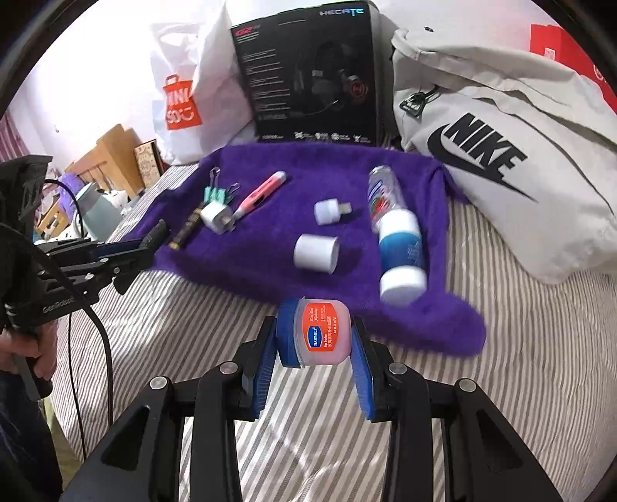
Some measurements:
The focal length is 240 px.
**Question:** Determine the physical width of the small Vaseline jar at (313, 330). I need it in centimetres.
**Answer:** Maybe 3.4 centimetres.

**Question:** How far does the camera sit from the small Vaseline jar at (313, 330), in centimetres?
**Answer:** Maybe 10.4 centimetres.

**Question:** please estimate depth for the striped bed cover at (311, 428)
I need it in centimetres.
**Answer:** Close to 13.8 centimetres.

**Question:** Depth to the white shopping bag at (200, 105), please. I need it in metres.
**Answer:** That's 0.281 metres.

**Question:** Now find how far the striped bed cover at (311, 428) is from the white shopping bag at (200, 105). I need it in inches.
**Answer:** It's about 16.9 inches.

